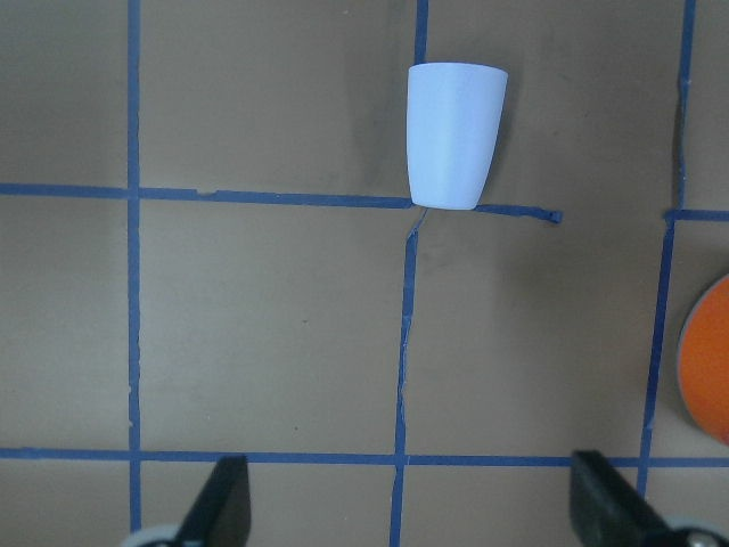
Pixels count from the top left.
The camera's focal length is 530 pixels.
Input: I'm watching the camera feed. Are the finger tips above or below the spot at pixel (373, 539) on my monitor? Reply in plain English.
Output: In the shot, the finger tips are above the spot at pixel (373, 539).
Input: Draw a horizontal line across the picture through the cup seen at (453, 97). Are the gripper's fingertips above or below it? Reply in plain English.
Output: In the picture, the gripper's fingertips are below the cup seen at (453, 97).
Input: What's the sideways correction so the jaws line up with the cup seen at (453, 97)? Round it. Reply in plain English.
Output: Relative to the jaws, the side-to-side position of the cup seen at (453, 97) is 2 in right.
